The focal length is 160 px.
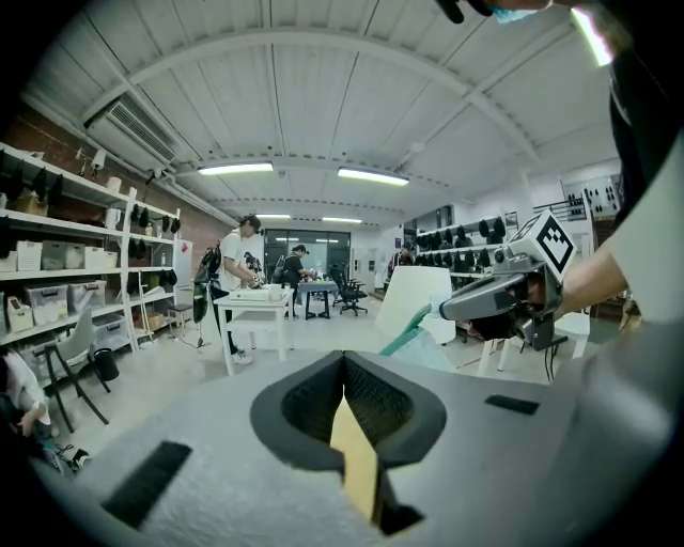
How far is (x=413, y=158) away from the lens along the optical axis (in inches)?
90.18

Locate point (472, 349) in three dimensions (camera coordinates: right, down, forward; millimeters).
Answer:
(1879, 1129, 1812)

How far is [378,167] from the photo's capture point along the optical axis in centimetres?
266.6

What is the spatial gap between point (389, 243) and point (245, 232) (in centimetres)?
452.4

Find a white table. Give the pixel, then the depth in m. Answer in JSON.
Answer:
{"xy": [258, 315], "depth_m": 1.485}

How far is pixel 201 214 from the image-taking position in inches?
132.52

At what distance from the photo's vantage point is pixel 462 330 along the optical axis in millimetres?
2363

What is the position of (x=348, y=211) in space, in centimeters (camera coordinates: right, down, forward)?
(20.4, -187.8, 479.1)

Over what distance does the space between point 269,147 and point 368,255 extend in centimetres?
393.2

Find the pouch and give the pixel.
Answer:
(412,328)

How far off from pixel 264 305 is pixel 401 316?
1.127 m

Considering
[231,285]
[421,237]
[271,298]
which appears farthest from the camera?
[421,237]

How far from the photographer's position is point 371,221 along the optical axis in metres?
4.922

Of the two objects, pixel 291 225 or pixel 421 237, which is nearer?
pixel 421 237

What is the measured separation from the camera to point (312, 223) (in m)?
4.927

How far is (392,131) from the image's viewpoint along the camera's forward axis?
175.3cm

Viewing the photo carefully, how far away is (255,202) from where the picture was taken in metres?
4.164

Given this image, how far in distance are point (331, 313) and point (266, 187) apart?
3420 mm
